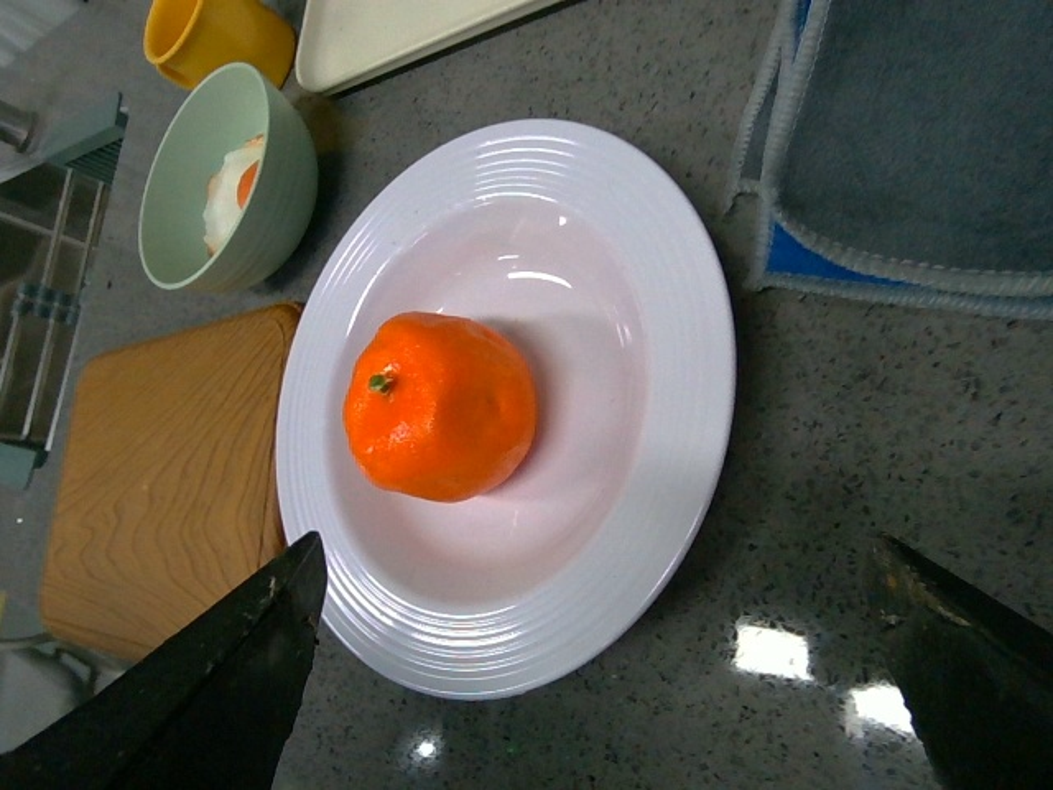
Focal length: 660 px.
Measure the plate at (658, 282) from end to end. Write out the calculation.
Real span: about 21.1 cm
Edges: (428, 694), (583, 125)
Span in pixels = sqrt((583 - 428)^2 + (694 - 125)^2) = 590 px
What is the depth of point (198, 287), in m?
0.355
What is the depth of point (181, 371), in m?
0.420
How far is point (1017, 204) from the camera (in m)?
0.170
